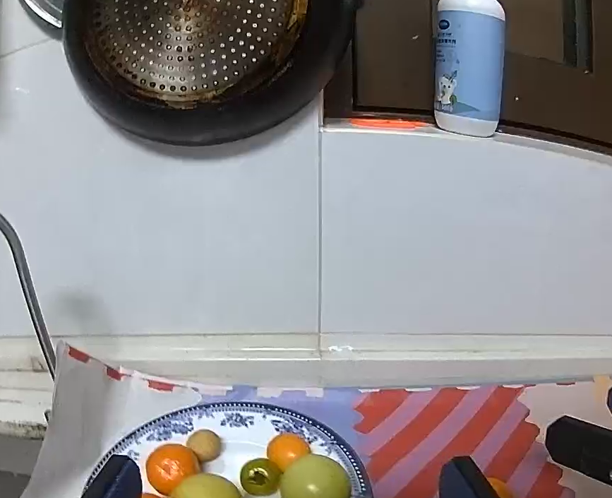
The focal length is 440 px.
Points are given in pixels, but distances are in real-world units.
Question: Please give distance of the point at (140, 333) from the point at (370, 152).
Answer: roughly 270 millimeters

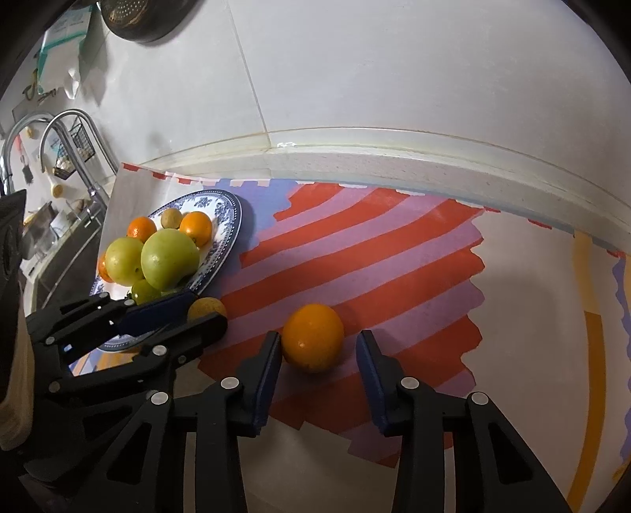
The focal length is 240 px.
Question: Please give distance of the point at (418, 273) from the point at (447, 382).
Answer: roughly 72 millimeters

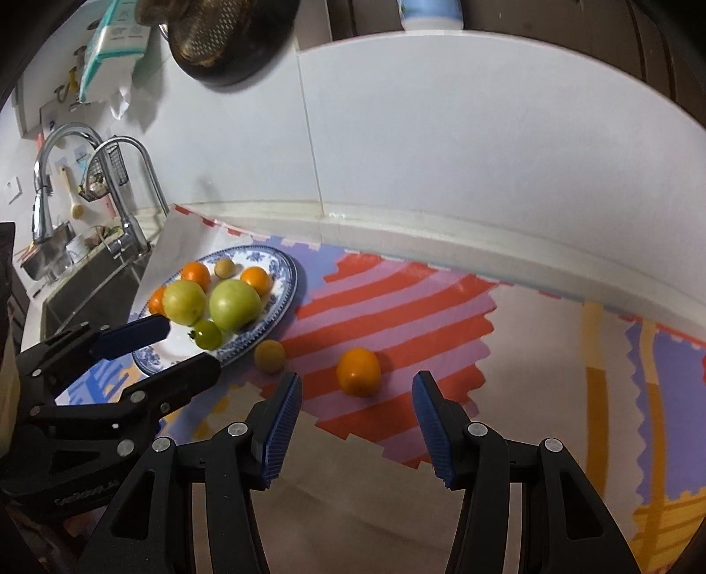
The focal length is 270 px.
Question: Please give distance of the point at (468, 247) from the point at (236, 105).
Answer: roughly 326 millimeters

